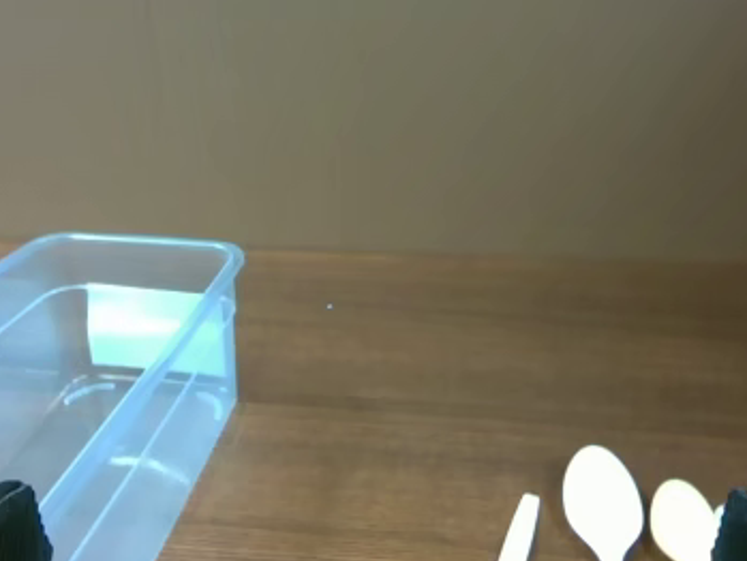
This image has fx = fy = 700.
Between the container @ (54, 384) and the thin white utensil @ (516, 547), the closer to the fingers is the thin white utensil.
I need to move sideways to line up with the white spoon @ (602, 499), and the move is one hundred thirteen millimetres to the right.
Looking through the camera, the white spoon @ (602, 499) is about three hundred fifty-three millimetres away.
